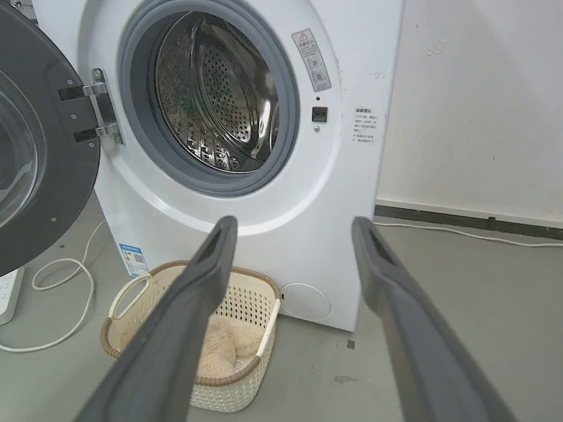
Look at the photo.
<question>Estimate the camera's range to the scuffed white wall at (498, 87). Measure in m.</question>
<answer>0.754 m.</answer>
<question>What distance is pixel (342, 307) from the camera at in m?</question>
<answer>0.593 m.</answer>
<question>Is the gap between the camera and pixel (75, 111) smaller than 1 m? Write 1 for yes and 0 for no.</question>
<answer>1</answer>
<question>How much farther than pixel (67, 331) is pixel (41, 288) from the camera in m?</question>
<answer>0.130 m.</answer>
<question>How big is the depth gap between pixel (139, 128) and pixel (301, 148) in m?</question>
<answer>0.089 m.</answer>
